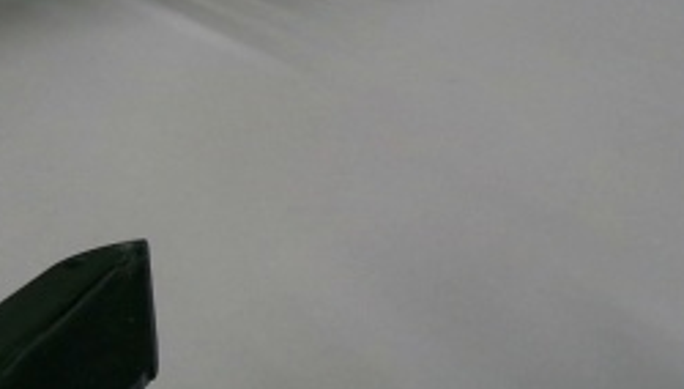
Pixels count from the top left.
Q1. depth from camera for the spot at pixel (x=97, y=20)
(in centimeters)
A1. Roughly 37.3 cm from the viewpoint.

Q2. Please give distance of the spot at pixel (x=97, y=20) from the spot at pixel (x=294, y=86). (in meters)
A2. roughly 0.162 m

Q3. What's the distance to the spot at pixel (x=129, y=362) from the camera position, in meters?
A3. Its depth is about 0.085 m.

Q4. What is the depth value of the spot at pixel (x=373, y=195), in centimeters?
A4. Roughly 22.4 cm from the viewpoint.

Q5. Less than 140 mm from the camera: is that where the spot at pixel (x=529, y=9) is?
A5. No.

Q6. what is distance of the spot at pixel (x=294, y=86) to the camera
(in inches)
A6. About 11.2 in.

